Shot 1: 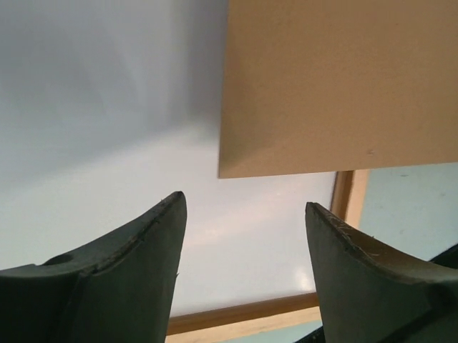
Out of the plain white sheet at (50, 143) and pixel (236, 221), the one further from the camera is pixel (236, 221).
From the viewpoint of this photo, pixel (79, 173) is 184 mm away.
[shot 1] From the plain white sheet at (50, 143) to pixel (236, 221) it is 126 mm.
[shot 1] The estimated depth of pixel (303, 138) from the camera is 203 mm.
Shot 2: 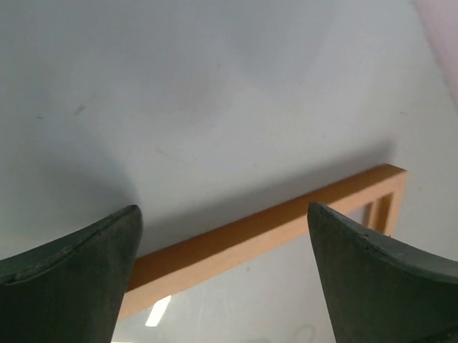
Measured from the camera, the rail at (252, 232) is 177 mm away.
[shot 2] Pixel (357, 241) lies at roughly 97 mm from the camera.
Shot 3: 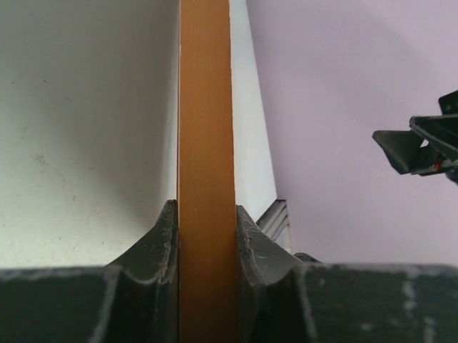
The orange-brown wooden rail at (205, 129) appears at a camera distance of 110 mm.
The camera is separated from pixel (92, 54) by 342 mm.
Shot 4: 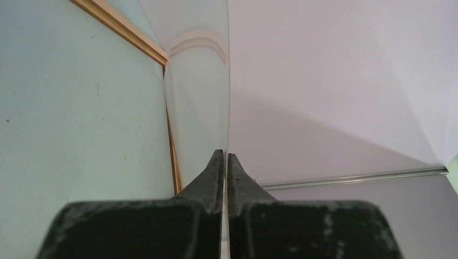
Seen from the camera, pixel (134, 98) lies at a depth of 386 mm.
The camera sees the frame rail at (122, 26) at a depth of 362 mm.
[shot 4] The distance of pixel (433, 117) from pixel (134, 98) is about 849 mm.
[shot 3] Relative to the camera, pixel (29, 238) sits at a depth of 261 mm.
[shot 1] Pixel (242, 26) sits 172 mm from the camera.
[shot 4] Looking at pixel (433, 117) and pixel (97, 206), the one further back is pixel (433, 117).
